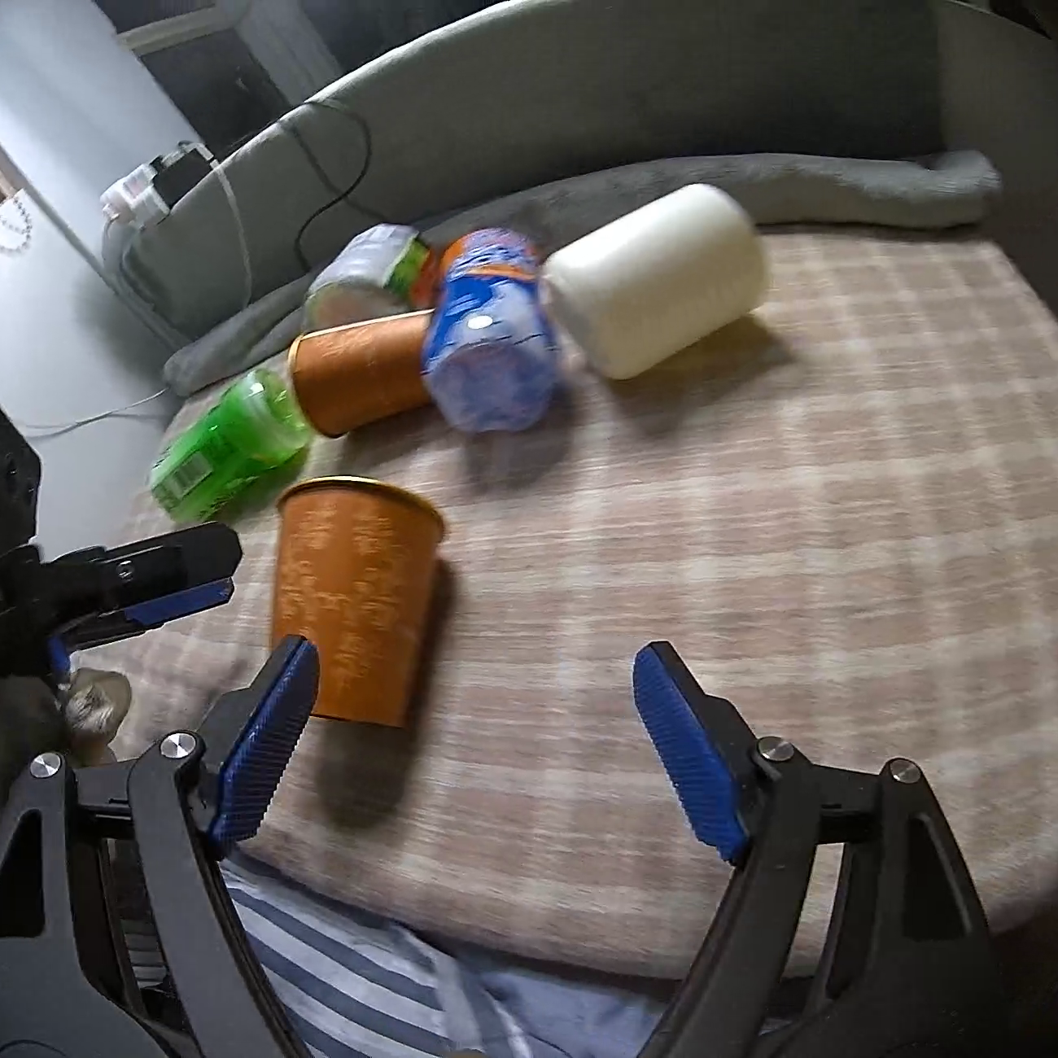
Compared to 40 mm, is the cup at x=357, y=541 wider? Yes.
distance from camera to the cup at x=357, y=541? I'd estimate 174 mm.
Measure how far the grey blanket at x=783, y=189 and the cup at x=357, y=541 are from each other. Approximately 334 mm.
